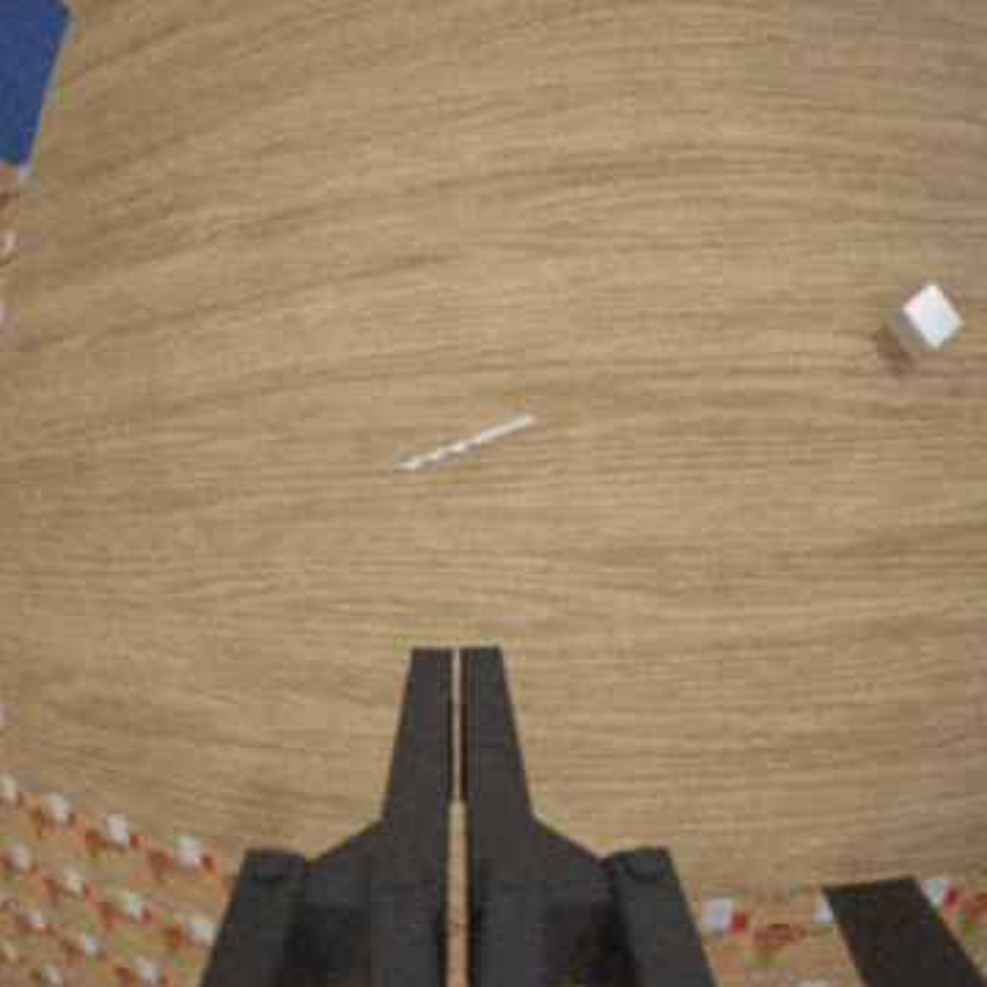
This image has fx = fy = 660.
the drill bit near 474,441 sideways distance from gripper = 0.9 cm to the right
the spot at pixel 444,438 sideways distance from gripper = 0.5 cm to the left
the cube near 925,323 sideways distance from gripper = 20.3 cm to the right
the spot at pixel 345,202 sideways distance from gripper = 5.8 cm to the left
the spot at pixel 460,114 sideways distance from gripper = 0.3 cm to the right
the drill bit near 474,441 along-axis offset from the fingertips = 19.3 cm
